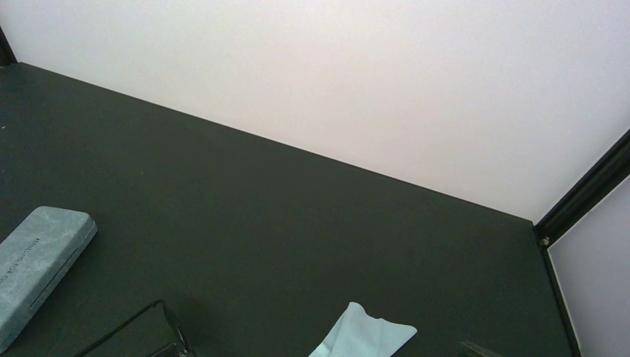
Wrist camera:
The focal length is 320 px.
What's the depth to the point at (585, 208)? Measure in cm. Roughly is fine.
52
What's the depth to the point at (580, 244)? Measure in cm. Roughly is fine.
51
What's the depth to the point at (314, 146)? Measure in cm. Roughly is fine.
62
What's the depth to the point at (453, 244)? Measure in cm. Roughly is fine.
50
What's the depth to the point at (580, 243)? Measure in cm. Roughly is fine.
51
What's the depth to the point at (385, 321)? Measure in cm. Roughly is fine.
39
